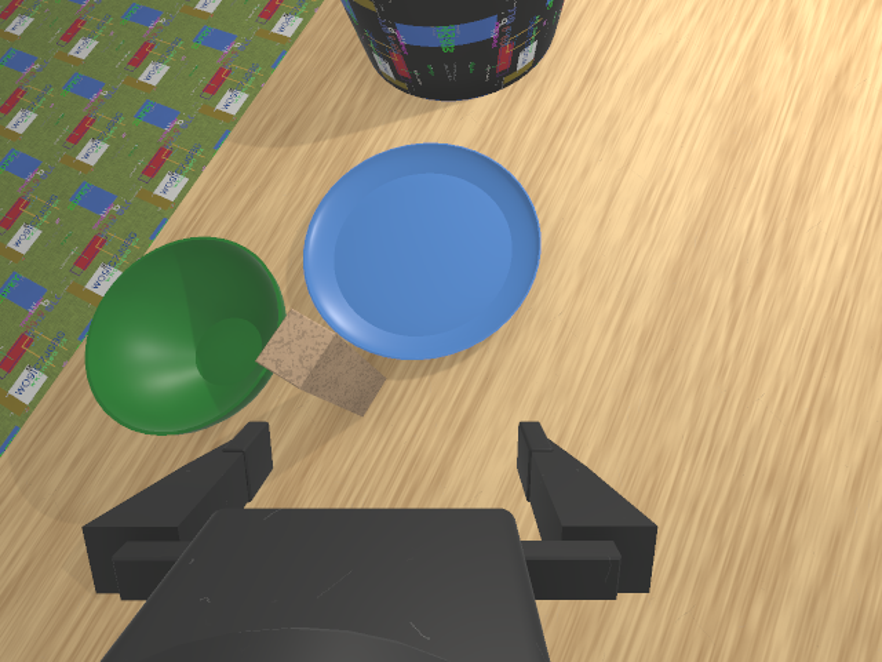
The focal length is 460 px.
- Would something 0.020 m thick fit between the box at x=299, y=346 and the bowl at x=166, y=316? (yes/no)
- Yes
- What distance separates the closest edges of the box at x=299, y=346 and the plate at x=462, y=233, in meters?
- 0.009 m
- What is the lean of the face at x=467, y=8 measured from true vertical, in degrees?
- 6°
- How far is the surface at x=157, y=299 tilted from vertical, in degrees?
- 35°
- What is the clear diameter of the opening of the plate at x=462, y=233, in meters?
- 0.217 m
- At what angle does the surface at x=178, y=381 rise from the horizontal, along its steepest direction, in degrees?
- 42°
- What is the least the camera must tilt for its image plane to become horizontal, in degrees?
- 19°
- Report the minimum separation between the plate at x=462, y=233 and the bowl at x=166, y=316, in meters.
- 0.030 m
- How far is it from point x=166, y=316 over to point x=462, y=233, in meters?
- 0.282 m
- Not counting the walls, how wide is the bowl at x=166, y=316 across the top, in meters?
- 0.159 m
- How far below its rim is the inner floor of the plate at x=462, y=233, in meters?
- 0.014 m
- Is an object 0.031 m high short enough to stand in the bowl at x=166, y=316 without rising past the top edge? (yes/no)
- Yes
